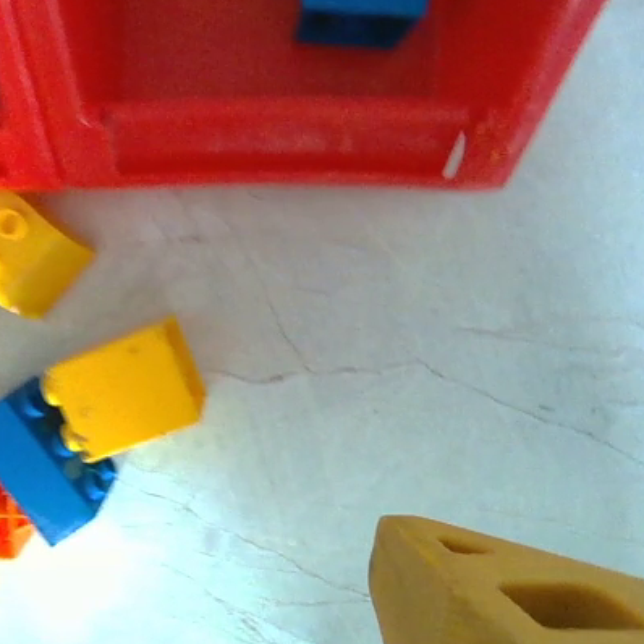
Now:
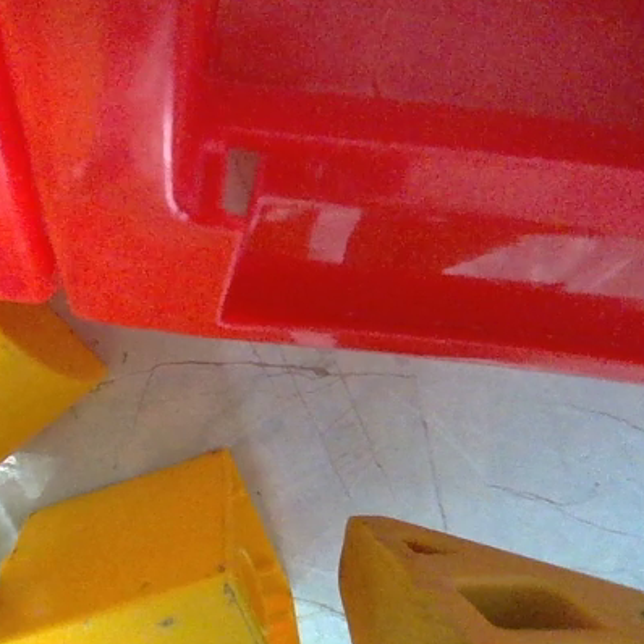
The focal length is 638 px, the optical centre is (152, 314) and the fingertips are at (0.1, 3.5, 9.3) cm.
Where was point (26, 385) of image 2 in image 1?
[60, 248]
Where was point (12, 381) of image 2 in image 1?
[53, 245]
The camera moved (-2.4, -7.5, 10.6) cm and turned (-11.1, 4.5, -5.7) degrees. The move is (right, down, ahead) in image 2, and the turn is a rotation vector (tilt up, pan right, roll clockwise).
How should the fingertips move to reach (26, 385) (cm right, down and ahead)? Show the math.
In image 1: (60, 248)
Lens distortion: small
Corrected for the turn = (60, 248) rotated by (11.1, -4.5, 5.7) degrees = (17, 105)
Parallax in y = 105 - 385 = -280 px
Pixels from centre = 105 - 314 = -209 px
Depth = (focal length · move down - pixels from centre · move ahead) / parallax = (638 · (-7.5) - (-209) · 10.6) / (-280) = (-4785 - (-2215.4)) / (-280) = -2569.6 / (-280) = 9.2 cm
Right of the camera = (x - centre x) · depth / focal length = (26 - 152) · 9.2 / 638 = -1.8 cm
Down from the camera = (y - centre y) · depth / focal length = (385 - 314) · 9.2 / 638 = 1.0 cm
Offset = (right, down, depth) - fingertips = (-1.8, 1.0, 9.2) - (0.1, 3.5, 9.3) = (-1.9, -2.5, -0.1) cm
Would closing now pinch that exact spot? no
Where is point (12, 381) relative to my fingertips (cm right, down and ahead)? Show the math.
In image 1: (53, 245)
Lens distortion: small
Corrected for the turn = (53, 245) rotated by (11.1, -4.5, 5.7) degrees = (10, 101)
Parallax in y = 101 - 381 = -280 px
Pixels from centre = 101 - 314 = -213 px
Depth = (focal length · move down - pixels from centre · move ahead) / parallax = (638 · (-7.5) - (-213) · 10.6) / (-280) = (-4785 - (-2257.8)) / (-280) = -2527.2 / (-280) = 9.0 cm
Right of the camera = (x - centre x) · depth / focal length = (12 - 152) · 9.0 / 638 = -2.0 cm
Down from the camera = (y - centre y) · depth / focal length = (381 - 314) · 9.0 / 638 = 0.9 cm
Offset = (right, down, depth) - fingertips = (-2.0, 0.9, 9.0) - (0.1, 3.5, 9.3) = (-2.1, -2.6, -0.3) cm
Would closing now pinch that exact spot? no
